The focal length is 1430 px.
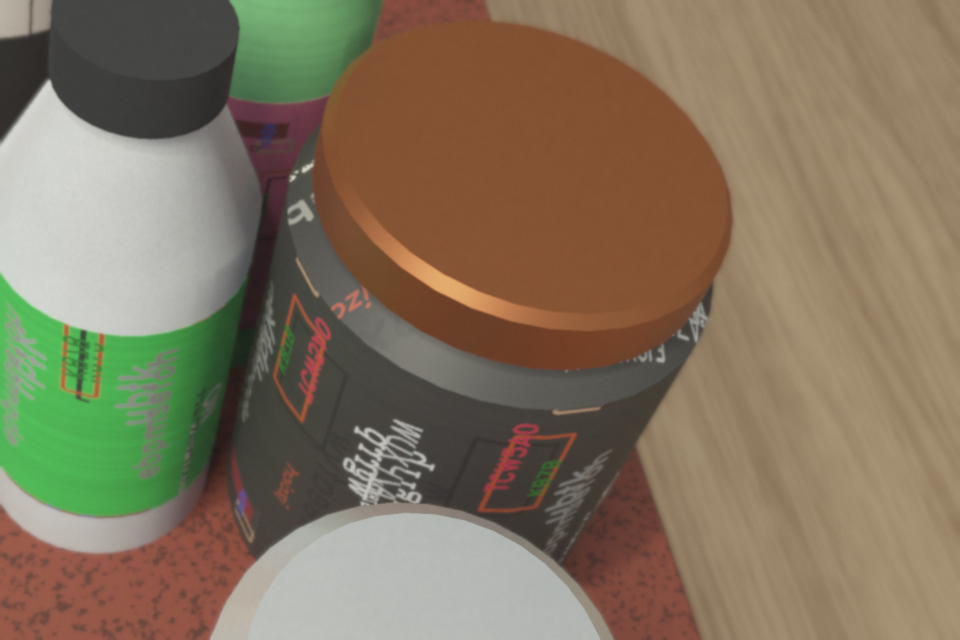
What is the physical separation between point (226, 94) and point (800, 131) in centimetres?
138.9

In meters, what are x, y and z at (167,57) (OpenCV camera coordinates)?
(-0.050, -0.042, 0.227)

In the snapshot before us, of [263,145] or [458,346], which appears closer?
[458,346]

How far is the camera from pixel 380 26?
454 mm

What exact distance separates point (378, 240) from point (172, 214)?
37 mm

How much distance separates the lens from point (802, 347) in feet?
4.434

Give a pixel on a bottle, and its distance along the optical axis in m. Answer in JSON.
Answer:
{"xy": [121, 271], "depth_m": 0.245}

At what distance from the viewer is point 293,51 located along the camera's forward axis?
27.8 cm

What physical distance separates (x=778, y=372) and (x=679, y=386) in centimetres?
10.7

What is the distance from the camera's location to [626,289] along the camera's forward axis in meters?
0.242

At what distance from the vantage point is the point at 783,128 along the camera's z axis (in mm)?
1556

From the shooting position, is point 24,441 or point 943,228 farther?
point 943,228

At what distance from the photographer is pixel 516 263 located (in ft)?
0.786

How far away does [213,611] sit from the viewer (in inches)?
12.33

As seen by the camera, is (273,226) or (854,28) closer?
(273,226)

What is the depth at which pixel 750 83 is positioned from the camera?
1.592 m

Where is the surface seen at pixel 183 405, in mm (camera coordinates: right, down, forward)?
(-59, 17, 283)

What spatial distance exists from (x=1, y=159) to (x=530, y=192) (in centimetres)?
9.3
